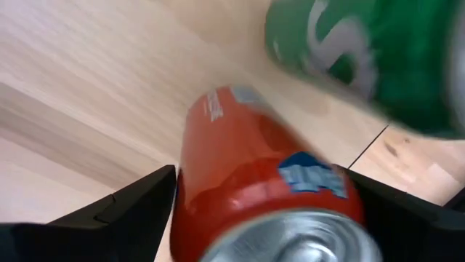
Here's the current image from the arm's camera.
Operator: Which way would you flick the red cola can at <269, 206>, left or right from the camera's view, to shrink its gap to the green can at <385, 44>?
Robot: right
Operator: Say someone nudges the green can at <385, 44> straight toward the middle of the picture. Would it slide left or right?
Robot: left
